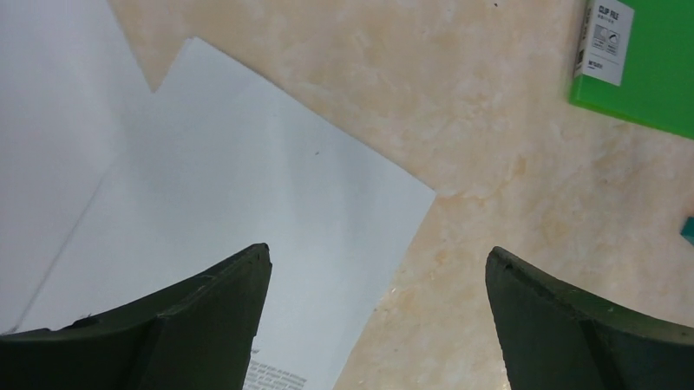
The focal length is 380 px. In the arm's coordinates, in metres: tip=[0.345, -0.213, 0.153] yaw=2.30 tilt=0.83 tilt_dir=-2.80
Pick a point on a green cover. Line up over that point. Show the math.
Green cover: pixel (665, 99)
Going straight down, the gripper lands at: (302, 214)
Gap right in the picture ≈ 0.381 m
Gap up in the picture ≈ 0.107 m
Picture right, in the arm's axes = (cos(yaw), sin(yaw)) = (cos(2.30), sin(2.30)) = (-0.666, 0.746)
Picture up, in the arm's axes = (-sin(yaw), cos(yaw)) = (-0.746, -0.666)
Move = gap right × picture right + gap up × picture up = 0.381 × (-0.666, 0.746) + 0.107 × (-0.746, -0.666) = (-0.334, 0.213) m
Goal = tip + move = (0.345, -0.213) + (-0.334, 0.213) = (0.011, 0.000) m
Length of the move = √((-0.334)² + 0.213²) = 0.396 m
Lined up to begin with (within 0.02 m)? 0.396 ≥ 0.02, so no
